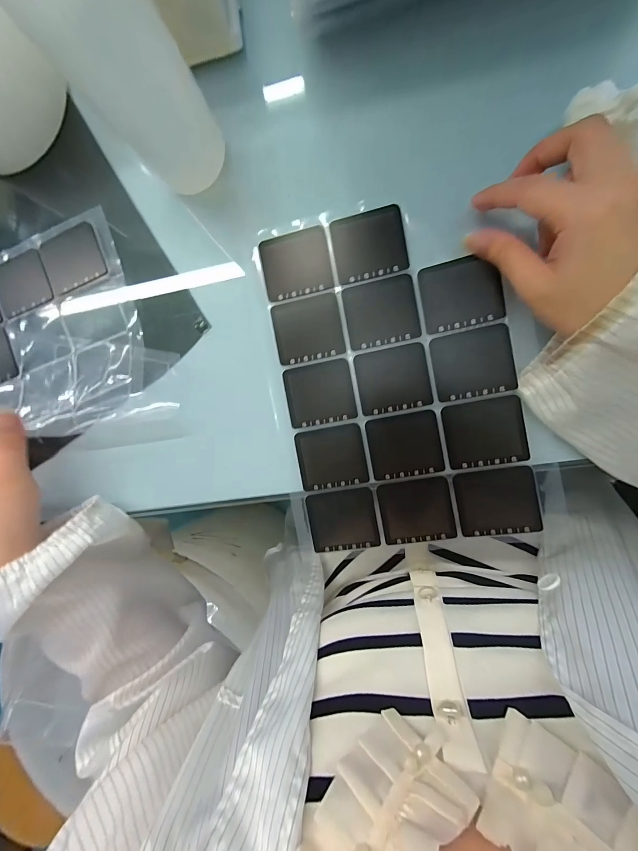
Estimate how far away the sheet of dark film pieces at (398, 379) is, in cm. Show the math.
Endpoints: (373, 209), (435, 540)
Physical size ~ 26.3 cm
Size in the image = sqrt((435 - 373)**2 + (540 - 209)**2) = 337 px
Focal length ~ 320 px
Distance from the camera = focal length * physical size / size in the image = 320 * 26.3 / 337 = 25.0 cm
